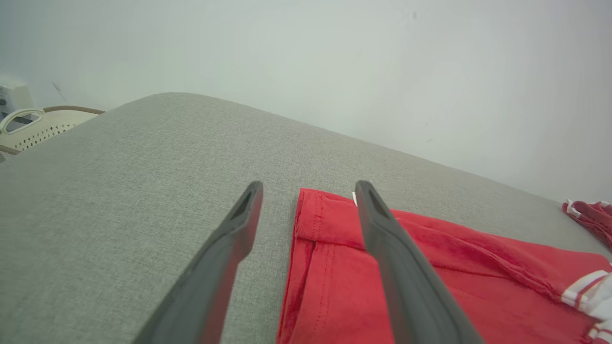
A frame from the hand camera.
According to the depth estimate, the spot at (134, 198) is 0.19 m from the camera.
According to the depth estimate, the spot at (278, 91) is 0.57 m from the camera.
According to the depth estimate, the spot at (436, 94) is 0.55 m from the camera.
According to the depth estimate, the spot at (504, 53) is 0.50 m from the camera.
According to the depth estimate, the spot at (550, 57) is 0.49 m from the camera.
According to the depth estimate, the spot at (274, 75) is 0.55 m from the camera.
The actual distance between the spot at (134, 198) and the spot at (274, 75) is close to 0.44 m.
